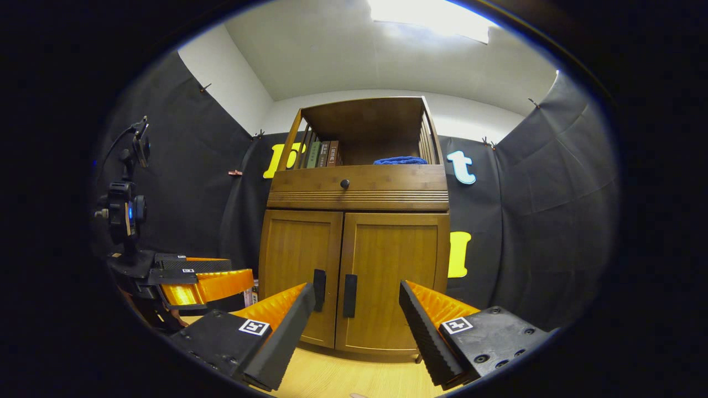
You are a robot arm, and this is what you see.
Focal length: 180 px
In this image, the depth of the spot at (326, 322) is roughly 37.9 cm.
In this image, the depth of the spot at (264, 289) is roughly 42.6 cm.
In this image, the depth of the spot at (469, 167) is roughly 98.2 cm.
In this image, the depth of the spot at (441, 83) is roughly 155.8 cm.
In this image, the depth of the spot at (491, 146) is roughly 100.8 cm.
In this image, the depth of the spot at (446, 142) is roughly 107.3 cm.
